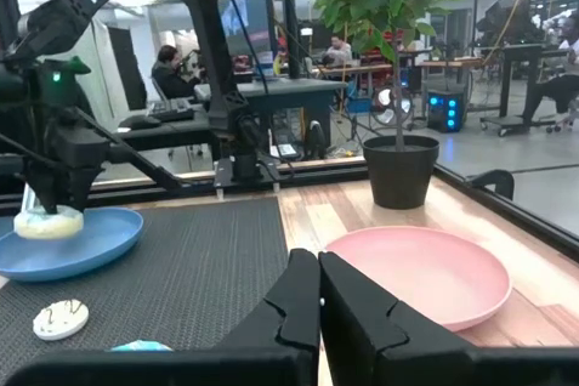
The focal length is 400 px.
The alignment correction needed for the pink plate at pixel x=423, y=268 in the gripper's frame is 15.1 cm to the right and 17.3 cm down.
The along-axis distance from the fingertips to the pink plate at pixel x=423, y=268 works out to 29.1 cm.
